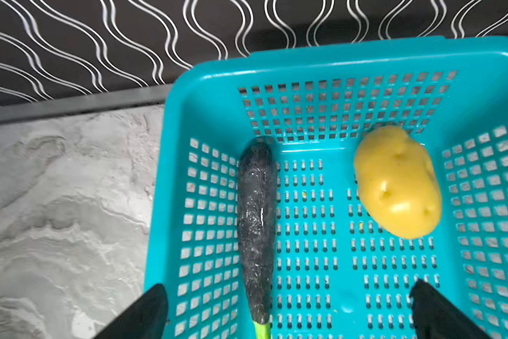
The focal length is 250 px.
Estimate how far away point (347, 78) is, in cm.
18.8
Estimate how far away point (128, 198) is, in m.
0.278
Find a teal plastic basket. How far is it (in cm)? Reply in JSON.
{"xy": [332, 55], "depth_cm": 17.9}
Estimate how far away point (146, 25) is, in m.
0.255
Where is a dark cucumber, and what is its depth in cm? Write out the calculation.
Location: (255, 225)
Edge pixels: (238, 243), (274, 244)
Span in the image = sqrt((274 - 238)^2 + (244 - 243)^2) = 36 px
Physical span ≈ 3.2 cm
Distance from the camera = focal length * physical span / span in the image = 250 * 3.2 / 36 = 22.2 cm
